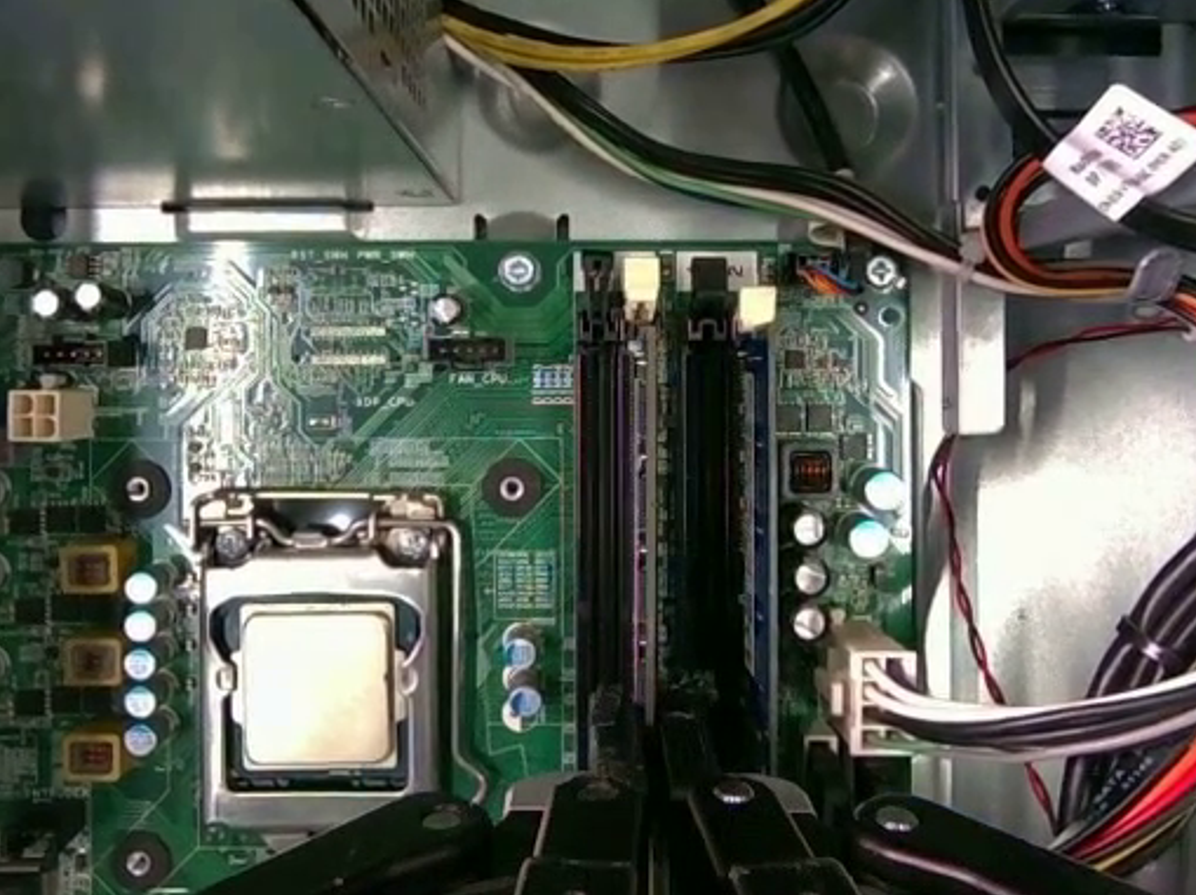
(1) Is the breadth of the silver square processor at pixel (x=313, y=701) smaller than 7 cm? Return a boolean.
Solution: true
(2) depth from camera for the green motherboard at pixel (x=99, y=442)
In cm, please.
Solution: 19 cm
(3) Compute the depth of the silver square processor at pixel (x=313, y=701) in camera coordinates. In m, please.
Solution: 0.18 m
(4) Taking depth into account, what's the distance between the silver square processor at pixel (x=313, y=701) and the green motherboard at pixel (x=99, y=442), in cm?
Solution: 7 cm
